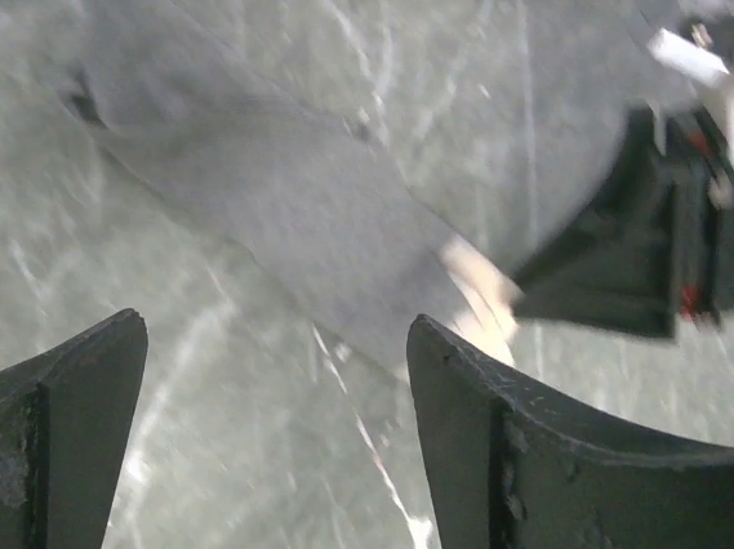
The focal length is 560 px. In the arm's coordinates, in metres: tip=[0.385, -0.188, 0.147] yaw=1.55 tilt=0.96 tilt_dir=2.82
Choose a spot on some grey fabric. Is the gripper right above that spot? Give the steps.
Grey fabric: pixel (258, 163)
Where the gripper would land: (179, 292)
Offset right in the picture ≈ 0.039 m
Offset up in the picture ≈ 0.067 m
Picture right, in the arm's axes = (cos(yaw), sin(yaw)) = (cos(1.55), sin(1.55)) = (0.021, 1.000)
Picture up, in the arm's axes = (-sin(yaw), cos(yaw)) = (-1.000, 0.021)
Move = offset right × picture right + offset up × picture up = 0.039 × (0.021, 1.000) + 0.067 × (-1.000, 0.021) = (-0.066, 0.040) m
Target = tip + move = (0.385, -0.188) + (-0.066, 0.040) = (0.319, -0.148) m
Distance to move = √((-0.066)² + 0.040²) = 0.077 m
Lined up (within 0.02 m)? 0.077 ≥ 0.02, so no
